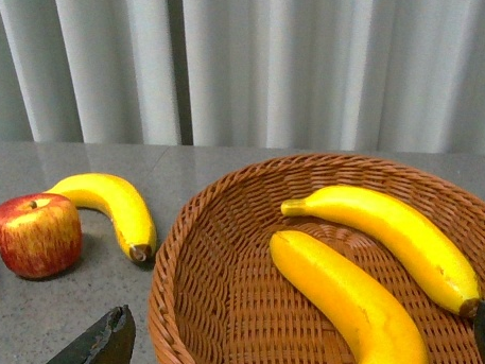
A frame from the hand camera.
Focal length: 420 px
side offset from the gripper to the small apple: left 18.5 centimeters
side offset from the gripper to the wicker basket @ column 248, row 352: left 1.4 centimeters
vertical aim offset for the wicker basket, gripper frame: down 14.0 centimeters
